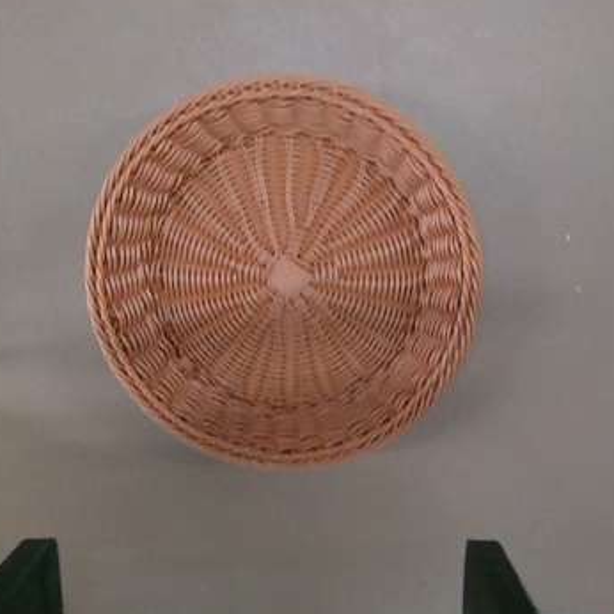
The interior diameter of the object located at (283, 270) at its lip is 27.4 cm.
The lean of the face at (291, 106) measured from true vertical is 31°.
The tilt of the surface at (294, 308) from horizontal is 3°.
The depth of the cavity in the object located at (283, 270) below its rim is 4.6 cm.
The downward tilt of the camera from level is 79°.
